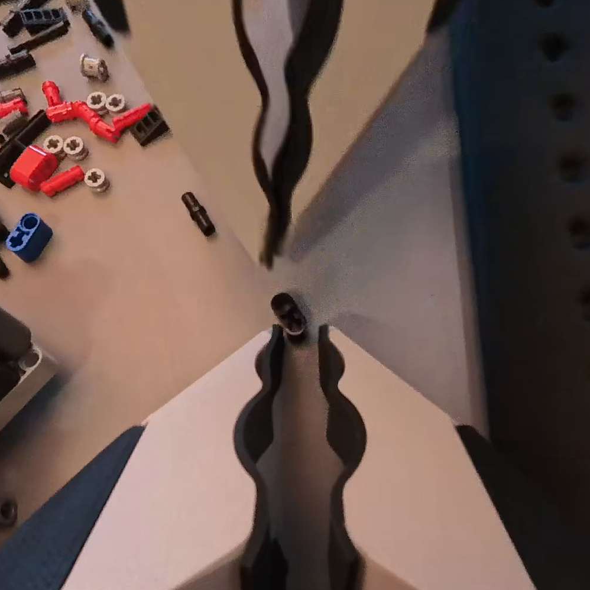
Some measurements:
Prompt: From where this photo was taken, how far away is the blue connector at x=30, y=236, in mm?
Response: ~167 millimetres

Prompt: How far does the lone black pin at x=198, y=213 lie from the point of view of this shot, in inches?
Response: ~6.7 inches

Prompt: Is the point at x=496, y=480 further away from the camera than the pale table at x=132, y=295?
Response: nope

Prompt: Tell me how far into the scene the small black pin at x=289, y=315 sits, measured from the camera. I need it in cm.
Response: ~15.0 centimetres

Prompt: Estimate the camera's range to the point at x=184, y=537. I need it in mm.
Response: ~66 millimetres

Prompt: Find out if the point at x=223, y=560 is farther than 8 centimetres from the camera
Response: nope

